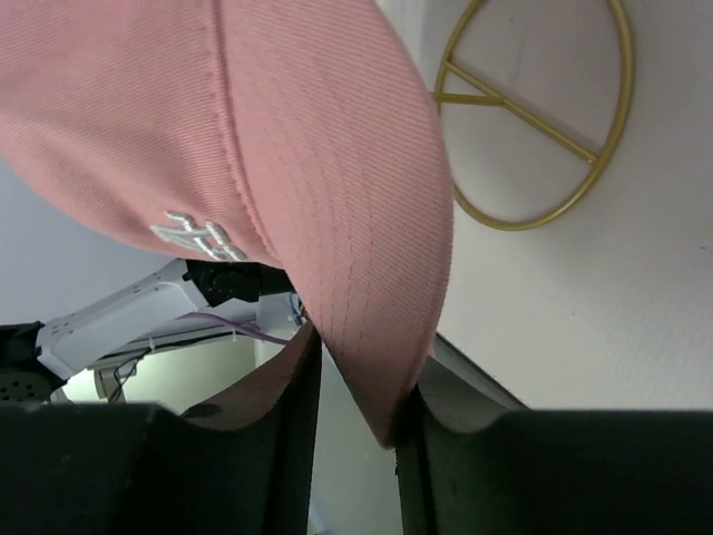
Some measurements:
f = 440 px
Of point (153, 243) and the pink cap at (279, 134), the camera is farther from point (153, 243).
Straight-line distance, the pink cap at (279, 134) to point (559, 268): 19.4 centimeters.
Point (584, 76) is farther from the camera than point (232, 231) by 7.3 centimeters.
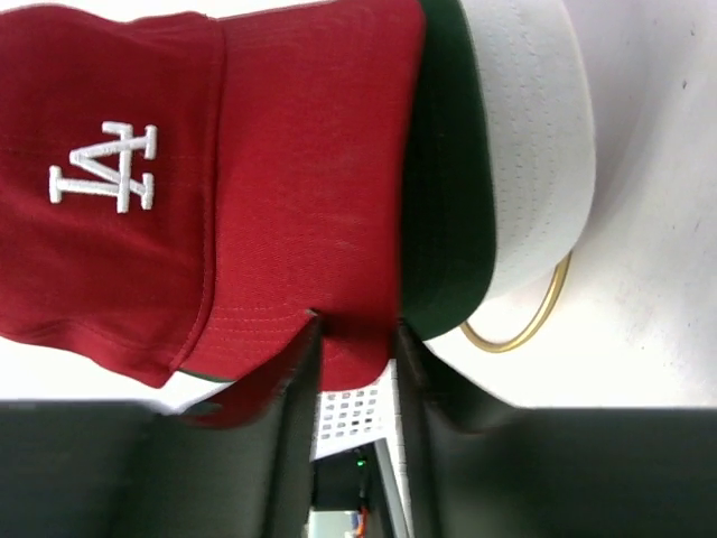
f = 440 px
Of the dark green hat at (448, 202) and point (413, 457), the camera is farther from the dark green hat at (448, 202).
Straight-line distance, the dark green hat at (448, 202) to the white hat at (525, 146): 3.5 centimeters.
